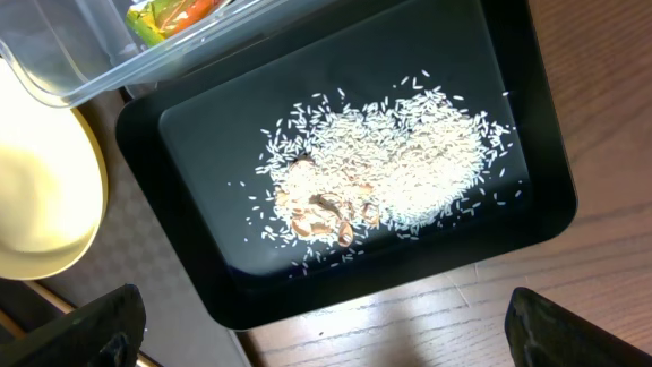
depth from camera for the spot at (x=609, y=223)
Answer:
Around 27.6 centimeters.
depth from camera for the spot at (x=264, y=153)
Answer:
Around 28.0 centimeters.
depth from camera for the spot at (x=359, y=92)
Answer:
Around 26.2 centimeters.
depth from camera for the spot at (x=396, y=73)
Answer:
Around 25.6 centimeters.
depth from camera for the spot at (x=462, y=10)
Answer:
Around 24.2 centimeters.
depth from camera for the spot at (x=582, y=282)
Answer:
Around 29.1 centimeters.
